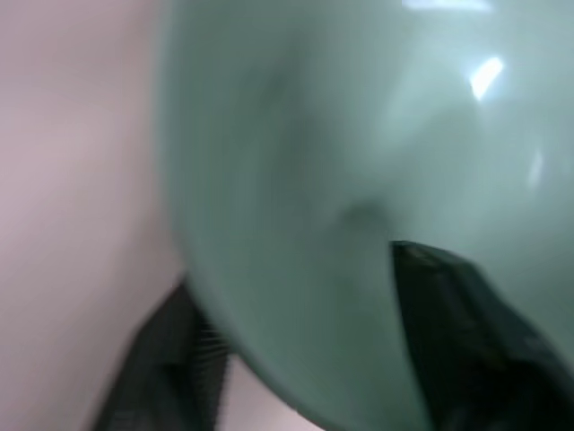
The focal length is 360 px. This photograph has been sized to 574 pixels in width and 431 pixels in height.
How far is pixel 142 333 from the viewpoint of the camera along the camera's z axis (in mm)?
66

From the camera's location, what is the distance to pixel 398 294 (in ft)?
0.280

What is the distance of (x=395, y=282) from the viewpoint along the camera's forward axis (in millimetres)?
86

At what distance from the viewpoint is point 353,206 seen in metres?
0.105

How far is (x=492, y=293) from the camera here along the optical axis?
0.225ft

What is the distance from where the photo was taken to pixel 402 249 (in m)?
0.090

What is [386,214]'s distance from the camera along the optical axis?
0.352ft

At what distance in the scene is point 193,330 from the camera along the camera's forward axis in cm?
6.5

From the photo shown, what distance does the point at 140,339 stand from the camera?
0.065m
